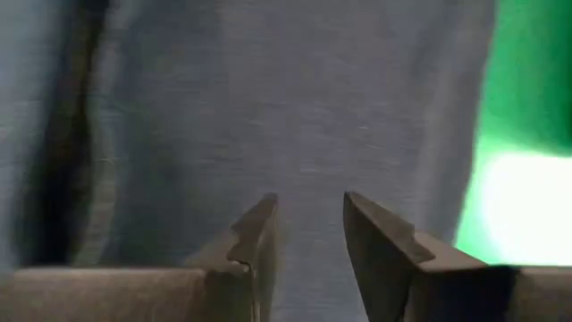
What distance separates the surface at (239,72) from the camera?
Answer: approximately 17.7 centimetres
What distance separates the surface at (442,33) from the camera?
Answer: approximately 21.6 centimetres
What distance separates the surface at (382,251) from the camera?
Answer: approximately 7.6 centimetres
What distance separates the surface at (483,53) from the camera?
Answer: approximately 22.9 centimetres
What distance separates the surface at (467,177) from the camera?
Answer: approximately 23.6 centimetres
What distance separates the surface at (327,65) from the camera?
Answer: approximately 19.3 centimetres
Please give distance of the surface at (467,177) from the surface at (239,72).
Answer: approximately 19.9 centimetres
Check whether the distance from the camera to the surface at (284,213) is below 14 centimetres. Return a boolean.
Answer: false
